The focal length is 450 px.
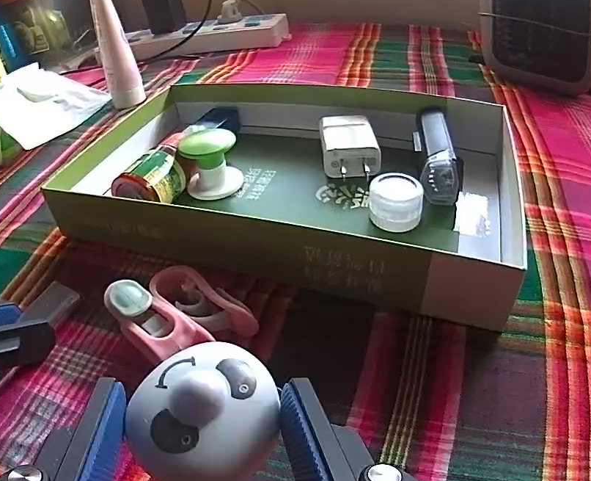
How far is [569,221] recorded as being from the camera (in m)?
0.224

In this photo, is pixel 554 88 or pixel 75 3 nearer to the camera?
pixel 554 88

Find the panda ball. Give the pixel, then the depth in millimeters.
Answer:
(202,416), 106 millimeters

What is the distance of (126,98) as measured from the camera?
1.286 ft

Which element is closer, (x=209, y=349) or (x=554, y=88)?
(x=209, y=349)

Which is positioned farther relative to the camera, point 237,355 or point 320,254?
point 320,254

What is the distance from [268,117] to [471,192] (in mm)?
148

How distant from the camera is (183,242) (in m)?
0.207

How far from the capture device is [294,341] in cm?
17.9

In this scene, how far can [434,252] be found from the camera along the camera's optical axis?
0.161 metres

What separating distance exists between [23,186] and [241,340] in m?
0.247

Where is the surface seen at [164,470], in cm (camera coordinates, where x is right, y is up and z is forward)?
(-3.2, -6.0, 10.3)

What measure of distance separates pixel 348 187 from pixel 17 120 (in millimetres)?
292

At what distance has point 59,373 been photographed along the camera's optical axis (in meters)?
0.172

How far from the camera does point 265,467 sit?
13.9 cm

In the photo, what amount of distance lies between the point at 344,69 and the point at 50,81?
0.976ft

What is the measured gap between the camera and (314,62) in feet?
1.433

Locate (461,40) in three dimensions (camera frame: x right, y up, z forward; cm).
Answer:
(21.1, 24.0, 48.7)
